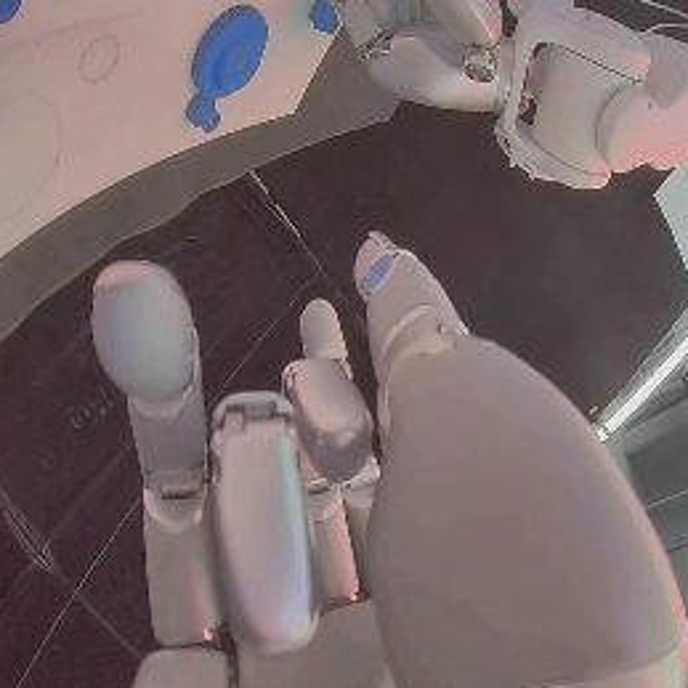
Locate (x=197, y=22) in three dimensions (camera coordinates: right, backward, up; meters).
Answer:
(-0.102, -0.195, 0.165)

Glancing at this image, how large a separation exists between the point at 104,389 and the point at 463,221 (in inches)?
37.91

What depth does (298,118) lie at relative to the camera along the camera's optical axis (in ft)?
1.426

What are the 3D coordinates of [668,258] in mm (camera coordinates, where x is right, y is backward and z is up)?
(1049, -854, 257)

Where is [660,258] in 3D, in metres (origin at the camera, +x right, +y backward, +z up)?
(1.016, -0.863, 0.254)

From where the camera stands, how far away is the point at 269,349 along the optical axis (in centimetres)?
94.1

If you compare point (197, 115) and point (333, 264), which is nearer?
point (197, 115)

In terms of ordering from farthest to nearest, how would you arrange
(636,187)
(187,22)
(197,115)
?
1. (636,187)
2. (197,115)
3. (187,22)

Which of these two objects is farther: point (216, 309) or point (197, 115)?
point (216, 309)

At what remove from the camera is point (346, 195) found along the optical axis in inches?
40.02

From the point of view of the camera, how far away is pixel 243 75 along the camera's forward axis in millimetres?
246

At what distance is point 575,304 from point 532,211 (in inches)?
11.24

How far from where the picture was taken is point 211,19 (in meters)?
0.202

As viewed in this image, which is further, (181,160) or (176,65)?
(181,160)

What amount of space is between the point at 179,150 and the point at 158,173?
24mm

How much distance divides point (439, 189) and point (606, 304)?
0.627 meters

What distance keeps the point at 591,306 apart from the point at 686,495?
7.390 ft

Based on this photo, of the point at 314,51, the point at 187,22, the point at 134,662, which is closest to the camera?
the point at 187,22

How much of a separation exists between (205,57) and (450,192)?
87.3cm

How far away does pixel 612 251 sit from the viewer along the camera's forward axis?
0.904 meters

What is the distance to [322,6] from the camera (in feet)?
0.887

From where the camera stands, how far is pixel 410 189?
979 mm

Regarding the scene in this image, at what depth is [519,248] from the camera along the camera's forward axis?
97.3cm
